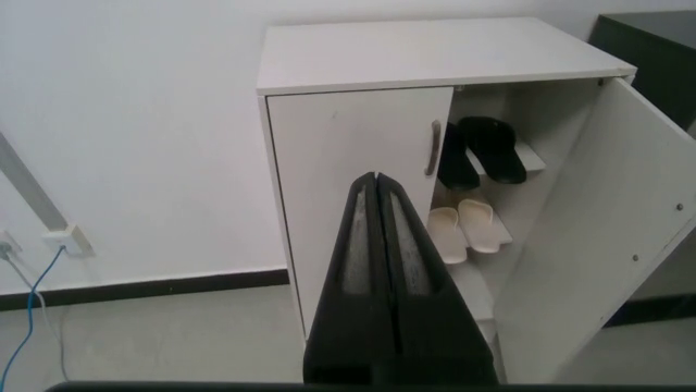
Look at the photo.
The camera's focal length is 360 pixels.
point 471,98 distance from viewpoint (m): 0.816
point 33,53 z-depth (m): 0.653
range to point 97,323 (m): 1.048
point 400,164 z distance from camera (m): 0.553
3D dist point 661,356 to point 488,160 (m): 0.892
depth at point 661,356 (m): 1.036
